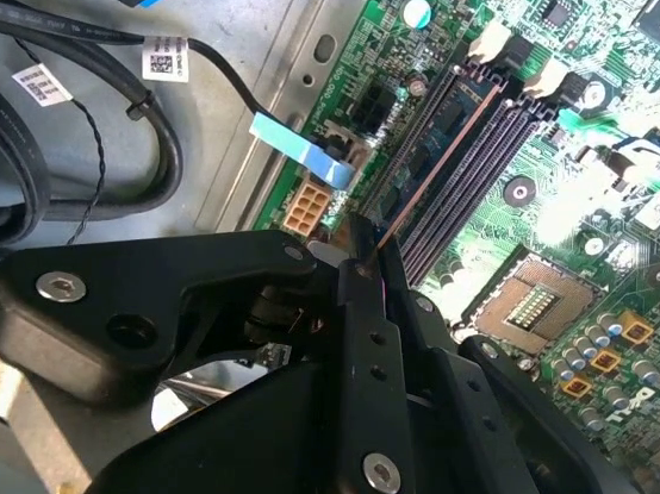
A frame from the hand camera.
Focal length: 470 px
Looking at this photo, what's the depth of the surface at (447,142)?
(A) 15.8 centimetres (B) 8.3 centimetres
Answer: (A)
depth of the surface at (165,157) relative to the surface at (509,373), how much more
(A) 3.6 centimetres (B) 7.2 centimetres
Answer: (B)
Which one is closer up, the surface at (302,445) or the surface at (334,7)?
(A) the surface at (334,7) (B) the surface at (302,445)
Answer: (B)
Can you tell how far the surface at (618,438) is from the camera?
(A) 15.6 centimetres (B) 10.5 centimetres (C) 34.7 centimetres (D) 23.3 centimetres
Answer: (D)
